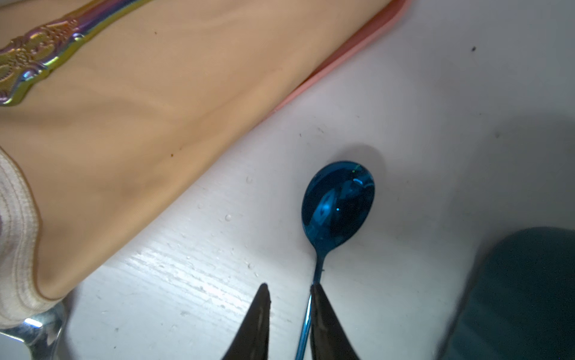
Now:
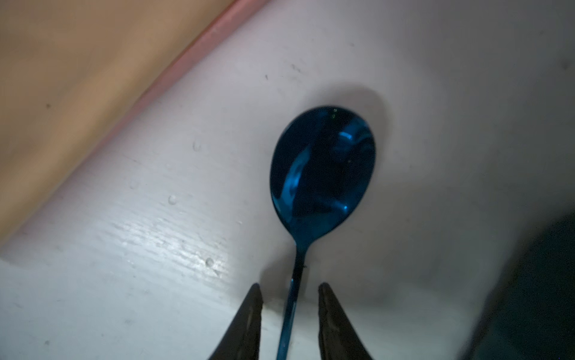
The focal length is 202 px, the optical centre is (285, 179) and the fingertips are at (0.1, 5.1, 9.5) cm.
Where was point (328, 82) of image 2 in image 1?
[343, 140]
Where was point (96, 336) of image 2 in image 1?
[156, 324]
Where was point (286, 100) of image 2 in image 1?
[312, 150]
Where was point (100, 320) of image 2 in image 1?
[161, 311]
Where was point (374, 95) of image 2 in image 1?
[374, 150]
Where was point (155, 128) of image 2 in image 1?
[222, 167]
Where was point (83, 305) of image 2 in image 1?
[149, 298]
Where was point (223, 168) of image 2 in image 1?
[266, 196]
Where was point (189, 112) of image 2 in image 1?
[246, 157]
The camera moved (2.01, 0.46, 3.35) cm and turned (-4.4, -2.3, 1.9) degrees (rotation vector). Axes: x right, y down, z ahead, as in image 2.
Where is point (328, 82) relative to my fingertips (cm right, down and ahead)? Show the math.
In image 1: (343, 140)
Lens distortion: small
With the camera's turn undone = (343, 140) rotated by (4.4, 2.3, -1.9) degrees = (351, 121)
Disparity in y = 121 - 82 = 39 px
Pixels from centre = 121 - 179 = -58 px
Depth = (focal length * move down - pixels from centre * move ahead) / disparity = (202 * 0.46 - (-58) * 3.35) / 39 = (92.92 - (-194.3)) / 39 = 287.22 / 39 = 7.4 cm
Right of the camera ≈ 1.6 cm
Down from the camera ≈ -3.3 cm
From the fingertips = (right, down, depth) - fingertips = (1.6, -3.3, 7.4) - (0.1, 5.1, 9.5) = (1.5, -8.4, -2.1) cm
Would closing now pinch that exact spot? no
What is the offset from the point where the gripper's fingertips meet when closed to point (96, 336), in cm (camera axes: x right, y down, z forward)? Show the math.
In image 1: (156, 324)
Lens distortion: small
With the camera's turn undone = (156, 324) rotated by (4.4, 2.3, -1.9) degrees = (177, 302)
Disparity in x = 177 - 96 = 81 px
Pixels from centre = 177 - 285 = -108 px
Depth = (focal length * move right - pixels from centre * move ahead) / disparity = (202 * 2.01 - (-108) * 3.35) / 81 = (406.02 - (-361.8)) / 81 = 767.82 / 81 = 9.5 cm
Right of the camera ≈ -8.9 cm
Down from the camera ≈ 6.9 cm
From the fingertips = (right, down, depth) - fingertips = (-8.9, 6.9, 9.5) - (0.1, 5.1, 9.5) = (-9.0, 1.8, 0.0) cm
Would closing now pinch that exact spot? no
